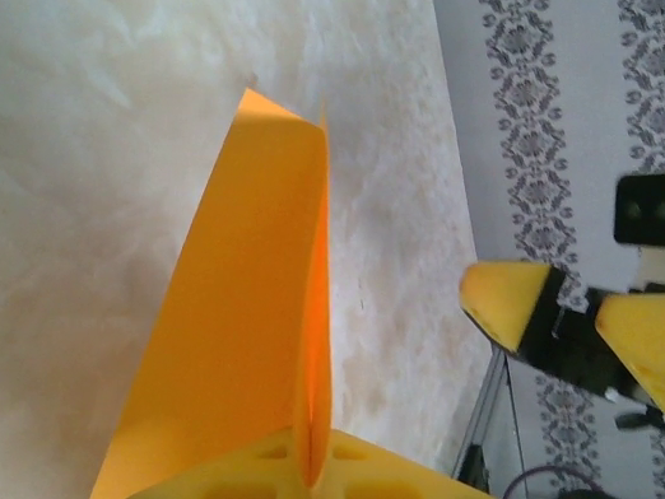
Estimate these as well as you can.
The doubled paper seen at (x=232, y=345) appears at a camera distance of 12 centimetres.
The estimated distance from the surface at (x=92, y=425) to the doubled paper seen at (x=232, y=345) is 7 centimetres.
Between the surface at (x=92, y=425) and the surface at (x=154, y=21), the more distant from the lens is the surface at (x=154, y=21).
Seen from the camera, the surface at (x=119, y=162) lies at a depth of 17 centimetres.
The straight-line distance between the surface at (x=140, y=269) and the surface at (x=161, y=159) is 4 centimetres.
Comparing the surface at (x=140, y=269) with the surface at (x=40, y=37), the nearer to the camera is the surface at (x=40, y=37).
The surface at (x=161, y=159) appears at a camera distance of 19 centimetres.
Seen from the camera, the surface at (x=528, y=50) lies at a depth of 59 centimetres.
